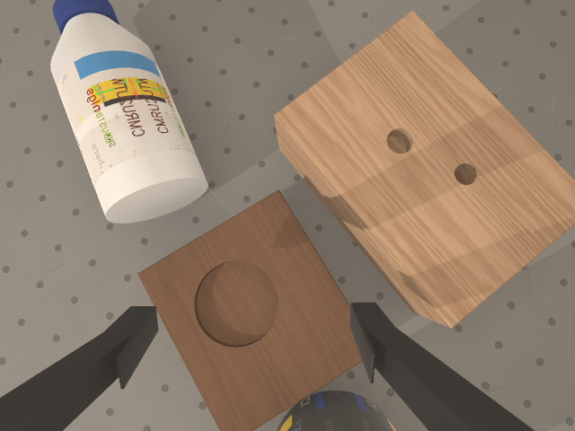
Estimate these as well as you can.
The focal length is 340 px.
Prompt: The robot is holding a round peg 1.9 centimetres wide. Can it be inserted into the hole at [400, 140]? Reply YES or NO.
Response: NO

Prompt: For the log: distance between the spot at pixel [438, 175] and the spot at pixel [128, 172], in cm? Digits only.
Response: 13.3

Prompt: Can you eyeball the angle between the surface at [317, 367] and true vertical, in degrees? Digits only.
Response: 90

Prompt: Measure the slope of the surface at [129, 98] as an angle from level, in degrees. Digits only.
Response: 26

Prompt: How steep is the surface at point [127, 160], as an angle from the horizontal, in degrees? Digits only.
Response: 3

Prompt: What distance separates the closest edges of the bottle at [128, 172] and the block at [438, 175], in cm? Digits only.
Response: 4.2

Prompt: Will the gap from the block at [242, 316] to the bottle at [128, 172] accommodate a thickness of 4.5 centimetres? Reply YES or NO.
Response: NO

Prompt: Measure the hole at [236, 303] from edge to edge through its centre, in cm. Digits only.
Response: 4.1

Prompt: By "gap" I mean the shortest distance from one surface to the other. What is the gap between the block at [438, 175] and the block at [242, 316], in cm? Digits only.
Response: 1.7

